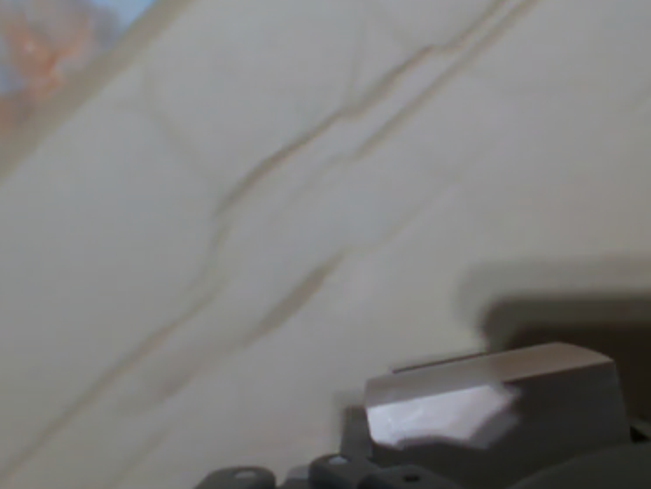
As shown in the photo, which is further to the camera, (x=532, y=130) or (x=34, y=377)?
(x=34, y=377)

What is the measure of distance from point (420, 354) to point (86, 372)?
0.131 metres

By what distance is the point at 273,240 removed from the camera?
30.6cm

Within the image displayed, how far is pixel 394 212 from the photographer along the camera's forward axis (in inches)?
11.87

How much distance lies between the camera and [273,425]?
1.015 ft

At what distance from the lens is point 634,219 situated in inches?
11.53

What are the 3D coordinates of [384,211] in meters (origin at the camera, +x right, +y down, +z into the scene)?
(0.022, -0.013, 0.302)

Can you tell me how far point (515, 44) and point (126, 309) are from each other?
18.0cm

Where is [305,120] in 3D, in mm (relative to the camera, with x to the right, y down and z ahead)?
(-8, -48, 303)

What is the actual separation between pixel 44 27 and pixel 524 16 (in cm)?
18.6

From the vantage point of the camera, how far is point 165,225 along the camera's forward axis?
31.0cm

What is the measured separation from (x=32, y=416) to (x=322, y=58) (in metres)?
0.180

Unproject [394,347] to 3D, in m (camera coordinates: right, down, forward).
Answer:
(0.027, 0.040, 0.304)

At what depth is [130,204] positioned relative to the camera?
1.020 feet

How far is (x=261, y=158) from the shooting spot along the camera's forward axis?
0.305 metres

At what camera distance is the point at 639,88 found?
291 millimetres

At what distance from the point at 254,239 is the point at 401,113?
0.244 ft

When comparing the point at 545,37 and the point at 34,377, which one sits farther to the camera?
the point at 34,377

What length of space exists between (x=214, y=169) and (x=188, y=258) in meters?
0.036

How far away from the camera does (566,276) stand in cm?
29.6
